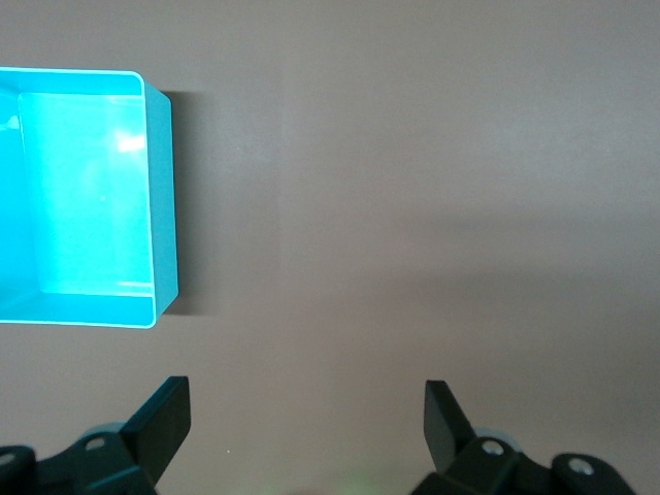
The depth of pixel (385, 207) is 60.0 cm.
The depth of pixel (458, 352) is 64.3 cm.
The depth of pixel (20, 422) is 68.0 cm.
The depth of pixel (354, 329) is 63.8 cm.
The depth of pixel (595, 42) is 55.0 cm.
